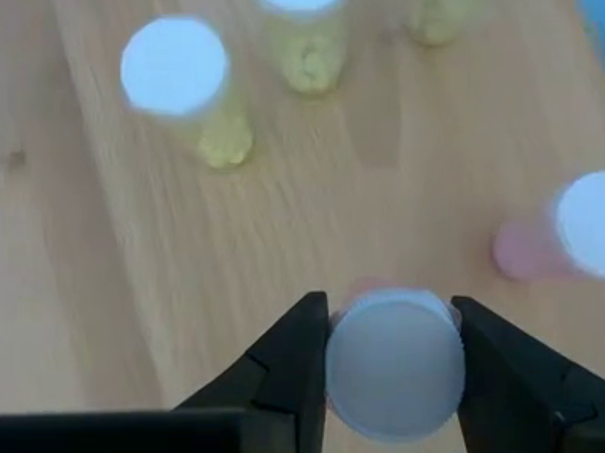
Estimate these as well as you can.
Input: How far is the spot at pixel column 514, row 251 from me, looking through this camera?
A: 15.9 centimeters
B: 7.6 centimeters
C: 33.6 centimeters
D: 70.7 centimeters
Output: A
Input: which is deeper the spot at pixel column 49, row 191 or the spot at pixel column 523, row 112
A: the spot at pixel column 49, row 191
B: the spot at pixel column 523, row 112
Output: A
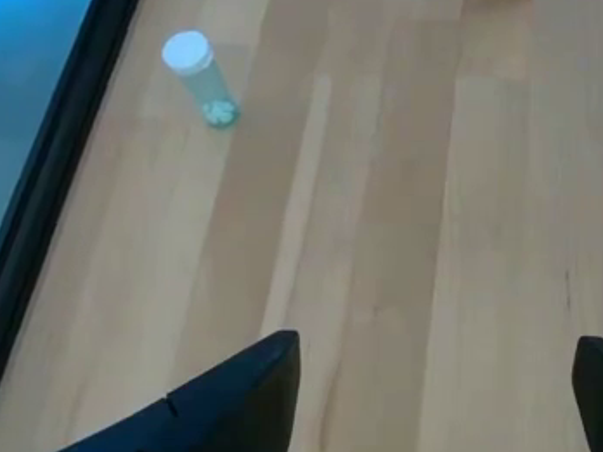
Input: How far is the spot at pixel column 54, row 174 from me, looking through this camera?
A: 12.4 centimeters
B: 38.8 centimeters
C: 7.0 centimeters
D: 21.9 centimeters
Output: B
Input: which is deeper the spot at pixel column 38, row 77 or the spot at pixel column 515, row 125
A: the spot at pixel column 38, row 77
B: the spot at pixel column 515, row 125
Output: A
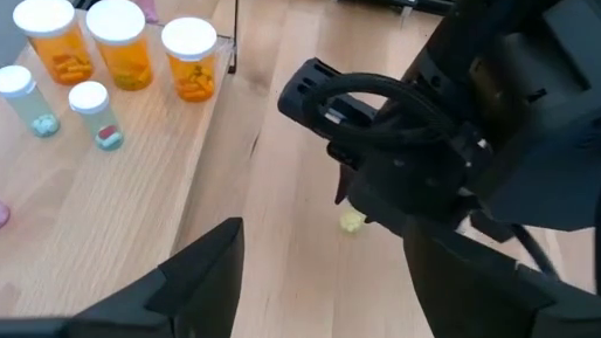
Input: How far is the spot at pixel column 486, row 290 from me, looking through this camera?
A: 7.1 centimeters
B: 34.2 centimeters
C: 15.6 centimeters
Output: A
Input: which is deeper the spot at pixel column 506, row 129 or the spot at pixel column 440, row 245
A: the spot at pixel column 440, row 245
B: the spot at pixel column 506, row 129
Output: B
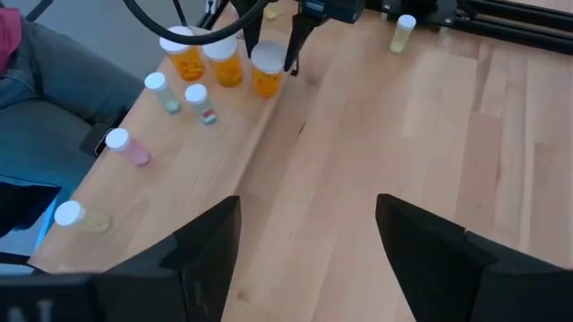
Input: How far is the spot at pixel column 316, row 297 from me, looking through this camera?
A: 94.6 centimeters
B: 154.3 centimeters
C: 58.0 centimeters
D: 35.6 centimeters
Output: D
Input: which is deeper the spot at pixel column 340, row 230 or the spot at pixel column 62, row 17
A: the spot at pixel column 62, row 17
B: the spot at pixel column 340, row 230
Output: A
